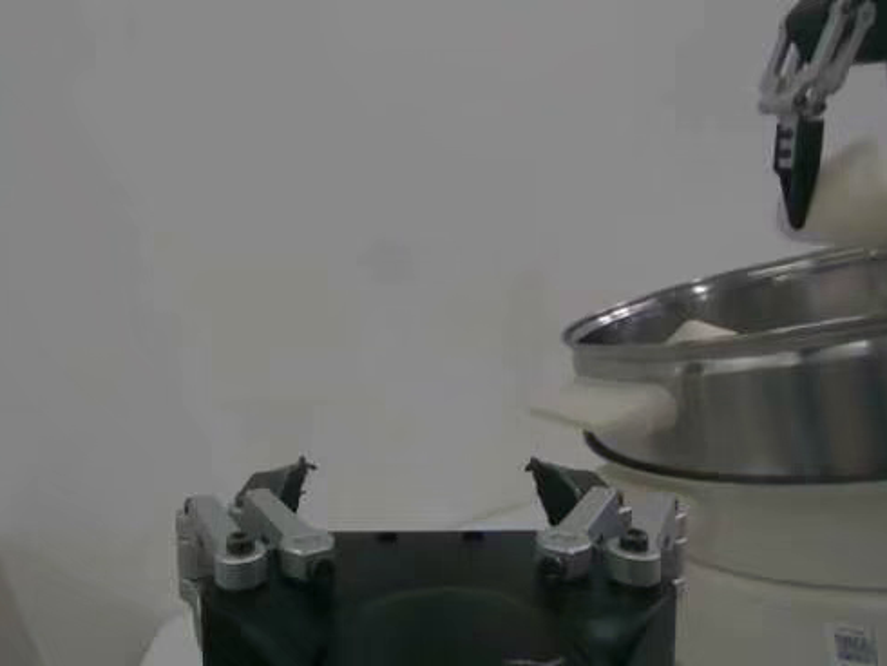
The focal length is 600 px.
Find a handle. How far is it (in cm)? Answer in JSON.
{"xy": [621, 409], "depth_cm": 30.7}
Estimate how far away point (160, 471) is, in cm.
69.2
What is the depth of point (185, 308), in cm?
66.9
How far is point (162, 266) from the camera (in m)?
0.66
